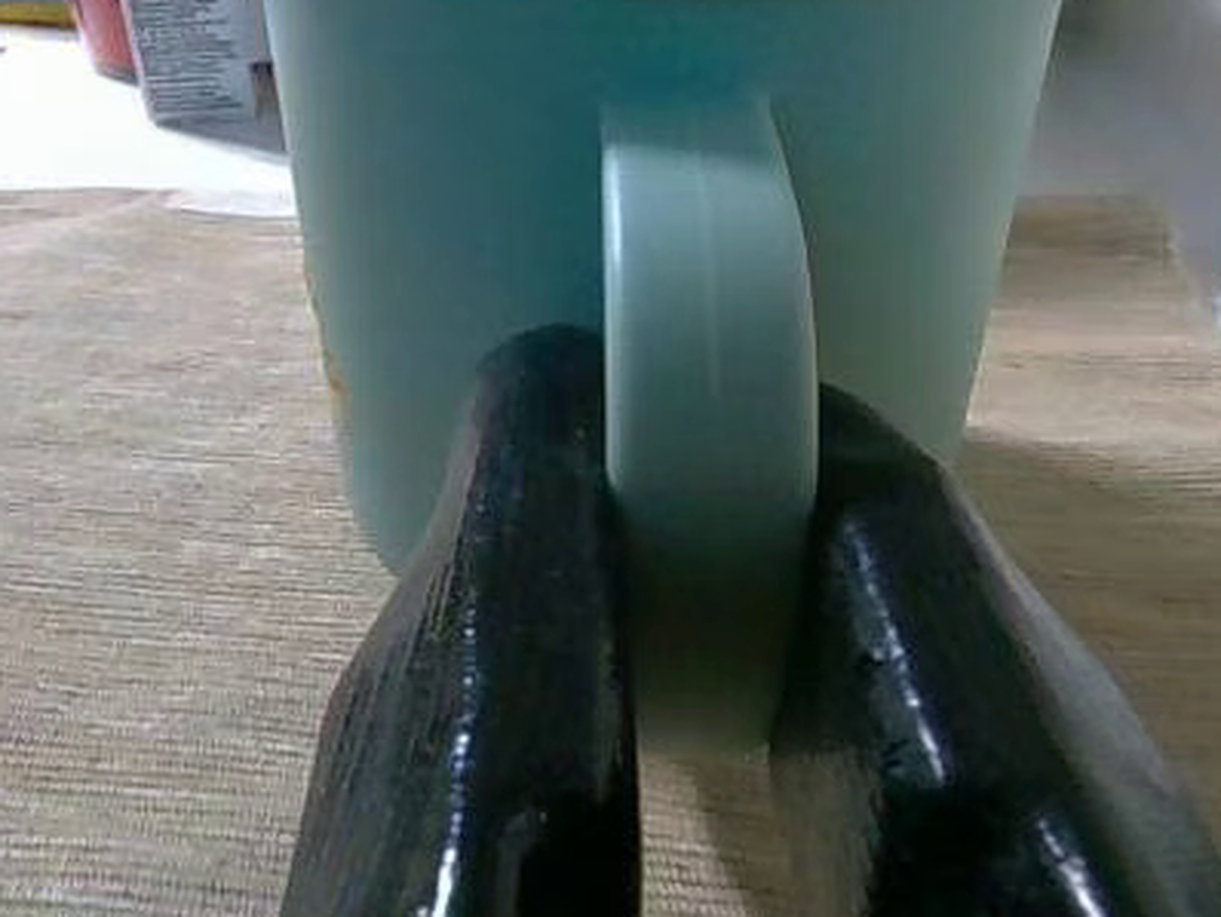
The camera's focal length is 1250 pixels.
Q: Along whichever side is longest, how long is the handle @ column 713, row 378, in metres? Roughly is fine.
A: 0.04
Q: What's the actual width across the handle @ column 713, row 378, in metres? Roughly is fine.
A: 0.01
